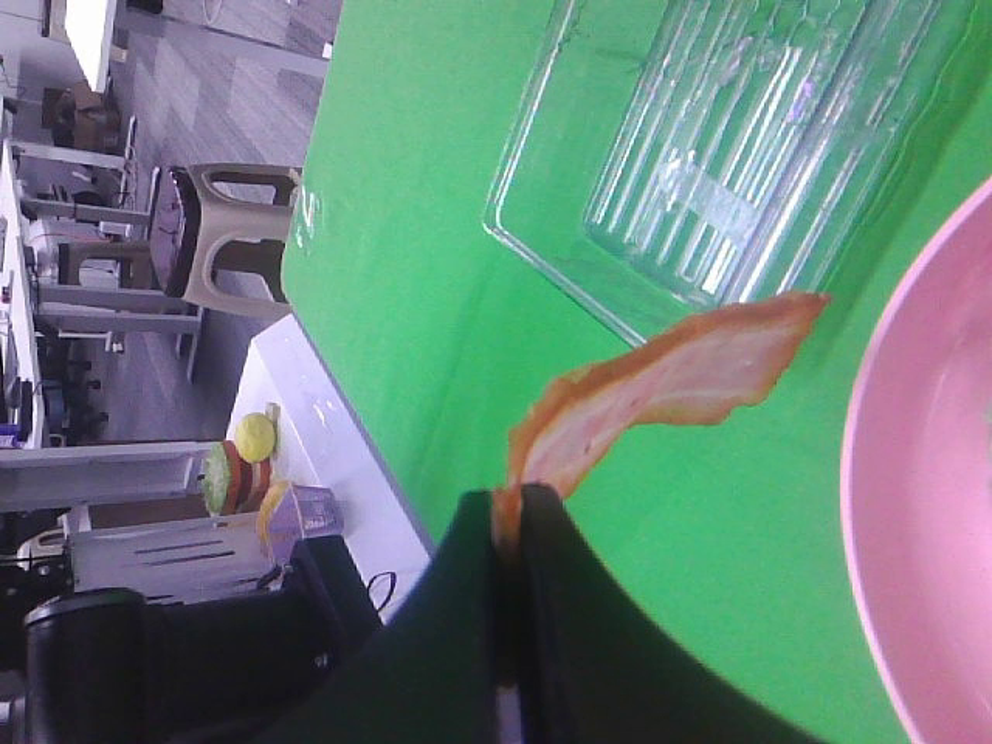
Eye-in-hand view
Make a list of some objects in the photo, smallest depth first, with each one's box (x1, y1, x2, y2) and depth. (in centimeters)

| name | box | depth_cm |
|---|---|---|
| pink bowl | [840, 178, 992, 744] | 21.6 |
| clear plastic container | [485, 0, 973, 344] | 31.8 |
| clear plastic container | [265, 485, 344, 564] | 101.5 |
| beige plastic chair | [150, 163, 299, 319] | 183.3 |

